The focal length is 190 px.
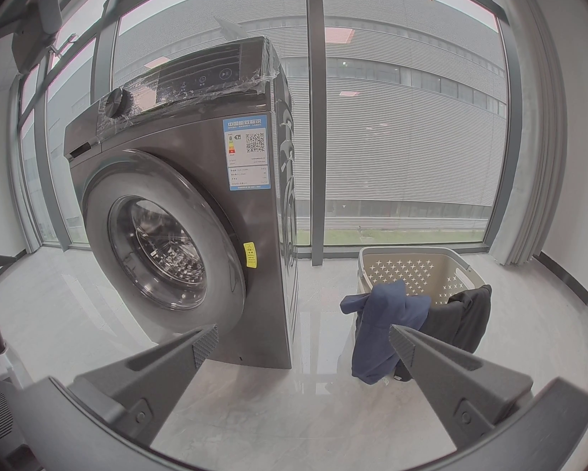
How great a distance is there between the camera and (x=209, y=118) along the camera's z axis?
0.768ft

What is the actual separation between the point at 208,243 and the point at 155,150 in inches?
7.41

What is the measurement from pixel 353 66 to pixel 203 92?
3.242 feet

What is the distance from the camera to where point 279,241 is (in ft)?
1.065

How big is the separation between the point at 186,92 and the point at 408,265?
0.768 meters

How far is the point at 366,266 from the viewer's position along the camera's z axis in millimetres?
612

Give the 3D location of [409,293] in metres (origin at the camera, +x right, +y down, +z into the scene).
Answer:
(0.465, 0.233, 0.652)

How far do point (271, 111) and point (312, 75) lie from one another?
70.7 cm

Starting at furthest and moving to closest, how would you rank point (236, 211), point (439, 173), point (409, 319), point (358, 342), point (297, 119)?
point (439, 173) > point (297, 119) > point (358, 342) > point (409, 319) > point (236, 211)

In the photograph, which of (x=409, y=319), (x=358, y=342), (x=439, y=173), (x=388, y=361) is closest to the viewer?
(x=409, y=319)

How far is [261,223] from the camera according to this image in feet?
1.007

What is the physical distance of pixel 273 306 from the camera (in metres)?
0.396

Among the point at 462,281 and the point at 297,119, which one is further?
the point at 297,119

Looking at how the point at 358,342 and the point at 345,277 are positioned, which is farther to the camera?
the point at 345,277

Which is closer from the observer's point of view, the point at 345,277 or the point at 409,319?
the point at 409,319

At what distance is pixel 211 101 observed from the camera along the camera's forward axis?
0.220 meters

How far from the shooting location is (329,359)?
1.916 feet

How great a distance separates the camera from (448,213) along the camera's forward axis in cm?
107.5

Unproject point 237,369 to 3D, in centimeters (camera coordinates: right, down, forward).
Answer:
(-20.1, 47.0, 55.5)

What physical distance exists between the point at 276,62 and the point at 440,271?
790 mm

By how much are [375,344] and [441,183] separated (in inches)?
45.65

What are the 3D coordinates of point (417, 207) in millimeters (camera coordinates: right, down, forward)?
(815, -187, 1074)

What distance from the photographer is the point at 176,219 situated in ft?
0.958
